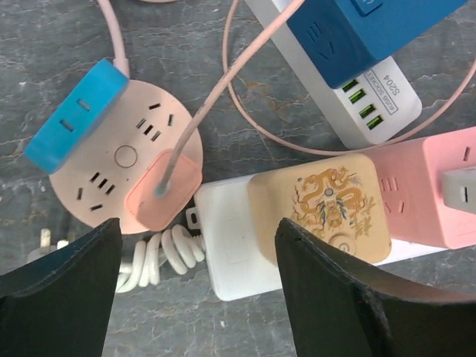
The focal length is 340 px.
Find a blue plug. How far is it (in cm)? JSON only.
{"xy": [77, 118], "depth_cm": 15.9}
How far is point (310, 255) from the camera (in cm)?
10.2
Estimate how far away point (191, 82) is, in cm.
24.8
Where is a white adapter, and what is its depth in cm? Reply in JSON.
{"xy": [368, 108], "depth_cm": 23.1}
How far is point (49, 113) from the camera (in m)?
0.241
